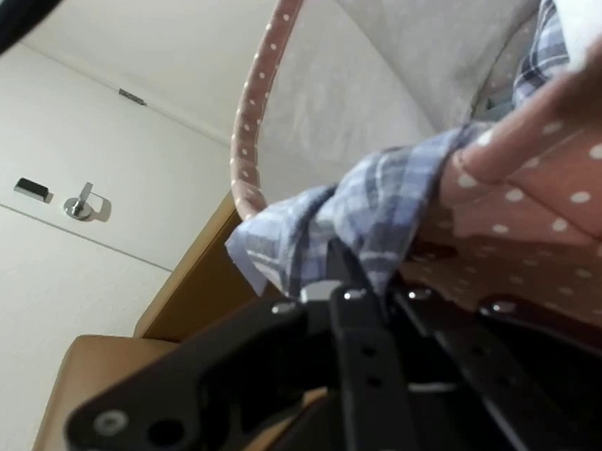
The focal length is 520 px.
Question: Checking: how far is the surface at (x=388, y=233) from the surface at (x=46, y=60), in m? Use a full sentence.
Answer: The 3D distance between the surface at (x=388, y=233) and the surface at (x=46, y=60) comes to 2.430 metres.

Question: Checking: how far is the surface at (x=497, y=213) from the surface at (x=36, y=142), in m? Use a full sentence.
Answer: The 3D distance between the surface at (x=497, y=213) and the surface at (x=36, y=142) comes to 1.978 metres.

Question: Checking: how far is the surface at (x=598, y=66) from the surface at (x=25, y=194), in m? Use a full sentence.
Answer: The 3D distance between the surface at (x=598, y=66) and the surface at (x=25, y=194) comes to 1.810 metres.

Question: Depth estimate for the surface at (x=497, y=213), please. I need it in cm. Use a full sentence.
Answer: In this image, the depth of the surface at (x=497, y=213) is roughly 15.6 centimetres.

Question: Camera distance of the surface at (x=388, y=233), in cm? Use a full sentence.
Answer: The z-distance from the camera to the surface at (x=388, y=233) is 15.6 centimetres.

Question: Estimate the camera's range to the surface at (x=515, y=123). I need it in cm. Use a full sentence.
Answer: The depth of the surface at (x=515, y=123) is 13.6 centimetres.

